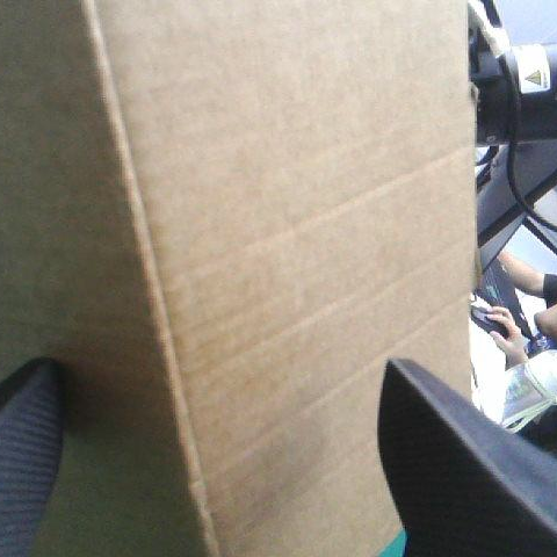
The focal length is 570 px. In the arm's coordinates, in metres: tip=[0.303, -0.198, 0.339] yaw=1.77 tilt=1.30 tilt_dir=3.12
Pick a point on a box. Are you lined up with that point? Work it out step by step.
Box: at (204, 203)
Going straight down, the gripper lands at: (229, 400)
Offset right in the image ≈ -0.027 m
Offset up in the image ≈ 0.016 m
Image right, in the arm's axes = (cos(yaw), sin(yaw)) = (cos(1.77), sin(1.77)) = (-0.198, 0.980)
Image up, in the arm's axes = (-sin(yaw), cos(yaw)) = (-0.980, -0.198)
Move = offset right · image right + offset up · image up = -0.027 · (-0.198, 0.980) + 0.016 · (-0.980, -0.198) = (-0.010, -0.030) m
New position = tip + move = (0.303, -0.198) + (-0.010, -0.030) = (0.293, -0.228) m
Distance to move = √((-0.010)² + (-0.030)²) = 0.032 m
Lined up (within 0.02 m)? 0.032 ≥ 0.02, so no
